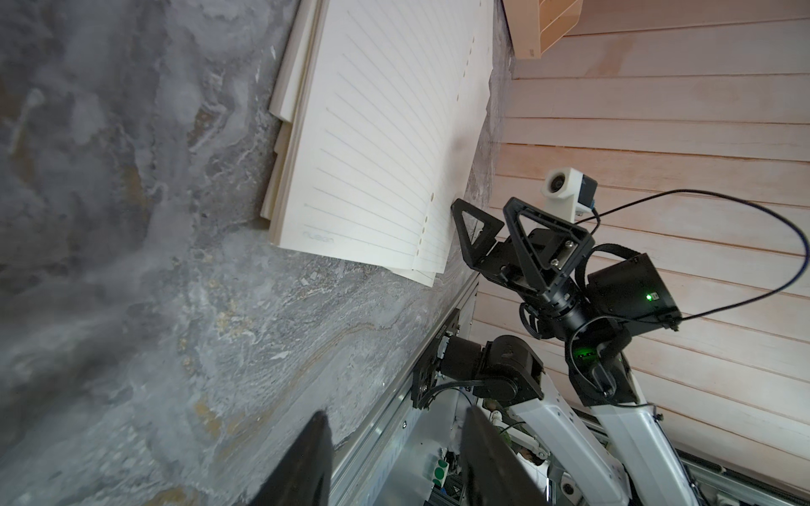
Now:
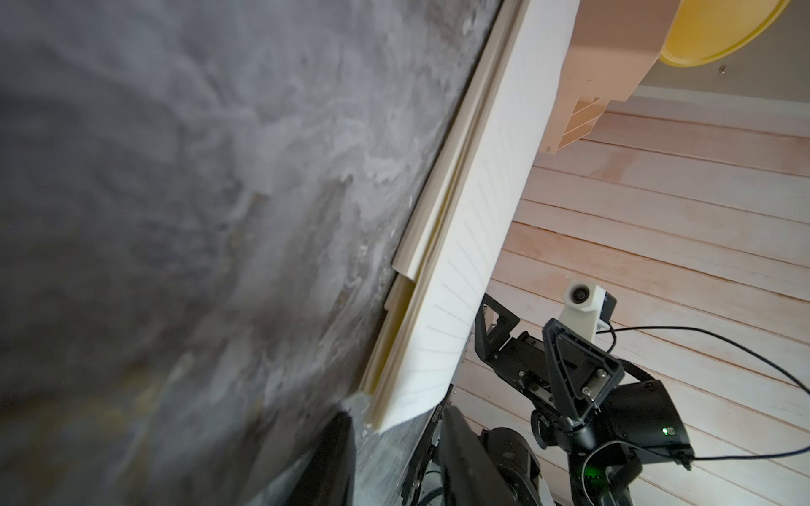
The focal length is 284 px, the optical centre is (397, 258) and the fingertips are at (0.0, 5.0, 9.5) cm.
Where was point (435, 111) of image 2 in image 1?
out of view
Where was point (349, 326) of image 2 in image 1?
[227, 150]
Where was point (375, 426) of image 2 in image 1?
[277, 241]
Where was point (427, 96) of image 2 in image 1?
out of view
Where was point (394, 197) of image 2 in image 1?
[243, 39]
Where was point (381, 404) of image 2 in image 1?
[277, 222]
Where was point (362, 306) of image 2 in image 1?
[240, 138]
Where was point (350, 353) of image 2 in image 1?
[241, 181]
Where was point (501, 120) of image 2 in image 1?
out of view
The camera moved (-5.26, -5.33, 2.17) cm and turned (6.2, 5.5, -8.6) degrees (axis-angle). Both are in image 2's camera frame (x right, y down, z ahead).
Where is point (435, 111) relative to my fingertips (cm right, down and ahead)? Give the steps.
Match in image 1: out of view, so can't triangulate
Depth ≈ 8.8 cm
Right of the camera ≈ 1.2 cm
Down from the camera ≈ -4.3 cm
From the fingertips = (right, down, depth) - fingertips = (1.2, -4.3, 8.8) - (0.0, 5.0, 9.5) = (1.2, -9.3, -0.7) cm
Is that point where the fingertips would close? no
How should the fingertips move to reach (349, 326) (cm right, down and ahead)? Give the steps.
Match in image 1: (227, 150)
Lens distortion: small
Corrected for the turn = (227, 150) rotated by (-6.2, -5.5, 8.6) degrees = (212, 152)
Parallax in y = 152 - 326 = -174 px
Pixels from centre = 152 - 258 = -106 px
Depth = (focal length × move down - pixels from centre × move ahead) / parallax = (284 × (-5.33) - (-106) × 2.17) / (-174) = (-1513.72 - (-230.02)) / (-174) = -1283.7 / (-174) = 7.4 cm
Right of the camera ≈ -1.3 cm
Down from the camera ≈ 1.6 cm
From the fingertips = (right, down, depth) - fingertips = (-1.3, 1.6, 7.4) - (0.0, 5.0, 9.5) = (-1.3, -3.4, -2.1) cm
Is that point where the fingertips would close? no
